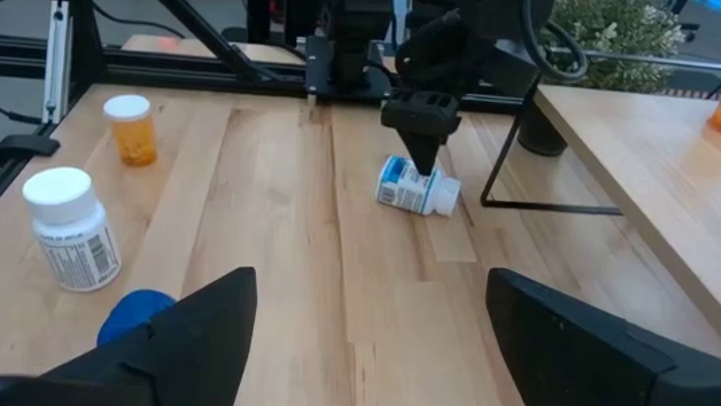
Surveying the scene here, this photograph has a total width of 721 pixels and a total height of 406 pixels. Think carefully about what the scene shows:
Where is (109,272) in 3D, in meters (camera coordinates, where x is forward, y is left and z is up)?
(0.342, 0.206, -0.057)

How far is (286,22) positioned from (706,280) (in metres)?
0.960

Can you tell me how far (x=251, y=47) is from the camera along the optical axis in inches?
29.20

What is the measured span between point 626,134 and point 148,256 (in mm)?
416

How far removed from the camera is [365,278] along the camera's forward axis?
0.397m

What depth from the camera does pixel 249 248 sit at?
0.402m

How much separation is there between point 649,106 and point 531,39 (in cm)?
19.2

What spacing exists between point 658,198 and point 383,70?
451 mm

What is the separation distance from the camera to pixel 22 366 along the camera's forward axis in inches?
11.31

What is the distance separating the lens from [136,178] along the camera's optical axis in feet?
1.477

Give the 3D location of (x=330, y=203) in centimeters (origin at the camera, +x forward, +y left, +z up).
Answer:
(46.8, 3.3, 0.0)

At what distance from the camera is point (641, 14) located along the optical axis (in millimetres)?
472

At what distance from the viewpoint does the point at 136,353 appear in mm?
62

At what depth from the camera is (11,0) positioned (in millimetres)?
2485

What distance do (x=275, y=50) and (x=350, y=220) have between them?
1.397ft

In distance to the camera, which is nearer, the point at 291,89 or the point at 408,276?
the point at 408,276

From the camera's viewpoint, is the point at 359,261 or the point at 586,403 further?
the point at 359,261

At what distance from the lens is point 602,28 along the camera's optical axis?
469 millimetres

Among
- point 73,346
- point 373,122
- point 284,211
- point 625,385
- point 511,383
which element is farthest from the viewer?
point 373,122

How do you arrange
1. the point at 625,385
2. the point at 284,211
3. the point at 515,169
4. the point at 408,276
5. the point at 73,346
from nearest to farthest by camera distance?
the point at 625,385, the point at 73,346, the point at 408,276, the point at 284,211, the point at 515,169

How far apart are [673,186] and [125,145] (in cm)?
48.6

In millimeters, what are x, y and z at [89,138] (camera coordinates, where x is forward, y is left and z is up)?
(489, 317, 75)
